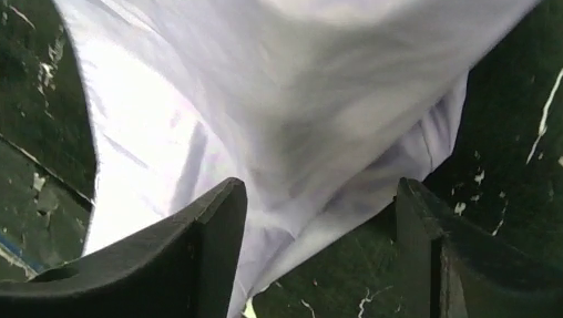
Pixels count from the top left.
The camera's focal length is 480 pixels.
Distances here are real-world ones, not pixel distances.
[INFO] Euclidean distance pixel column 177, row 186 to pixel column 456, row 94: 4.4 in
[INFO] pixel column 492, row 223 camera depth: 5.9 in
[INFO] range pixel column 280, row 191 to pixel column 299, row 244: 1.0 in
[INFO] farthest of pixel column 280, row 191 and pixel column 551, row 248: Pixel column 280, row 191
[INFO] line length pixel column 551, row 248 to pixel column 492, row 223: 0.8 in
